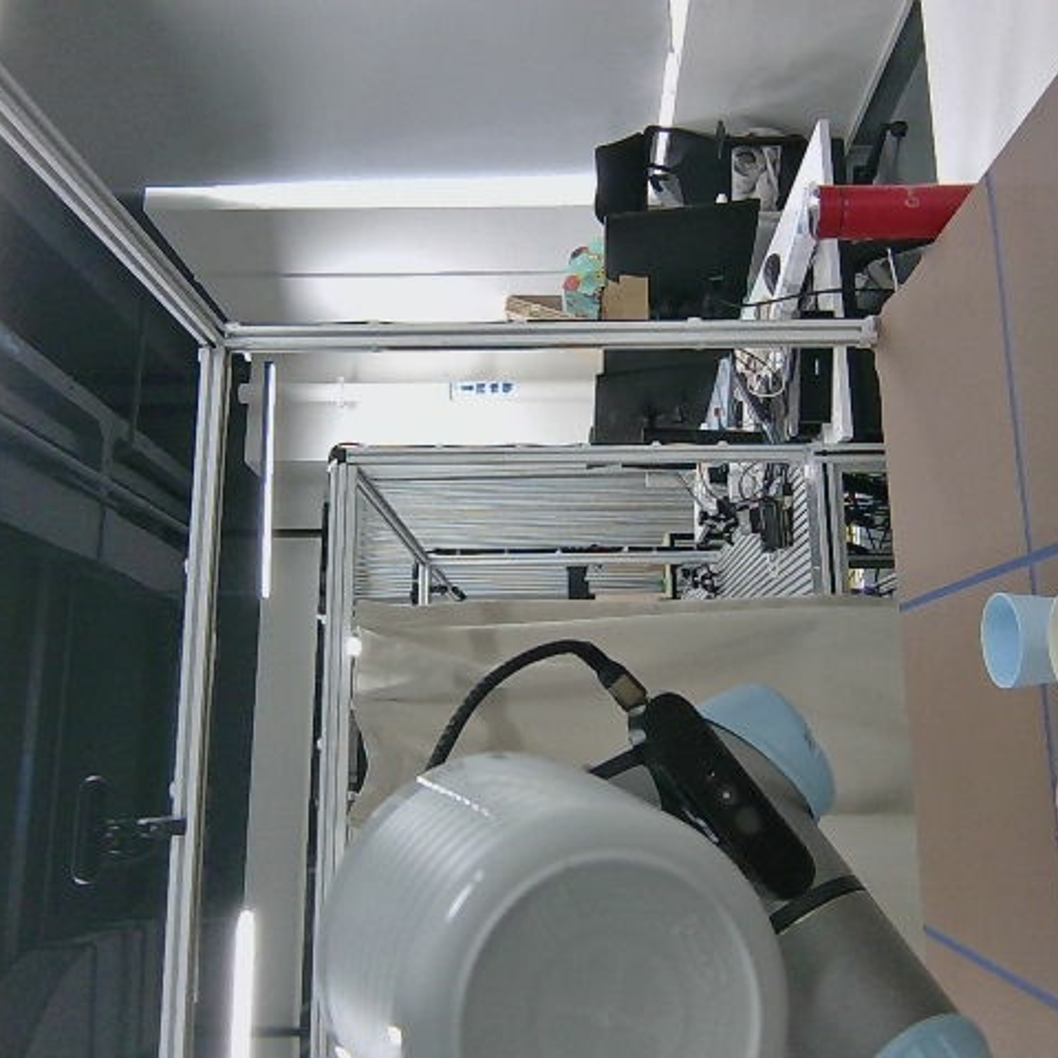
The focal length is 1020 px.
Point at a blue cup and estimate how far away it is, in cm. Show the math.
Position in the image: (1017, 618)
Edges: (1017, 596), (1017, 686)
Apparent size = 686 - 596 = 90 px
True size ≈ 7.0 cm
Distance = focal length · true size / apparent size = 1020 · 7.0 / 90 = 79.3 cm
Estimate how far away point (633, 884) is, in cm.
31.5
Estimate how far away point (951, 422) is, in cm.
114.0
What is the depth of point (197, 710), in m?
1.280
